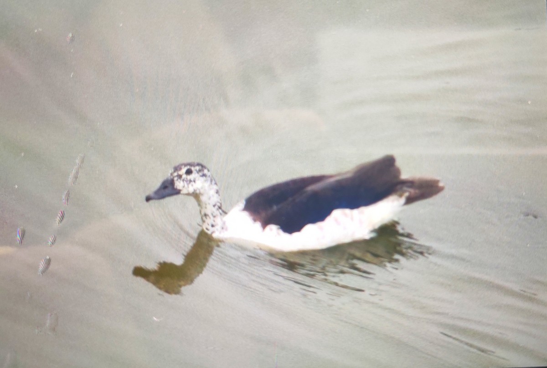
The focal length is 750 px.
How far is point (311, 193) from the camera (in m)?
1.266
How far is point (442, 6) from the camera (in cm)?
130.7
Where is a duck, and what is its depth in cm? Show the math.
Position in the image: (302, 205)
Opposite edges: (147, 200), (442, 189)
Size in pixels = √((442 − 147)² + (200 − 189)²) = 295 px
True size ≈ 50.0 cm
Depth = focal length × true size / size in pixels = 750 × 50.0 / 295 = 127.1 cm
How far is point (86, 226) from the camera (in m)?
1.243
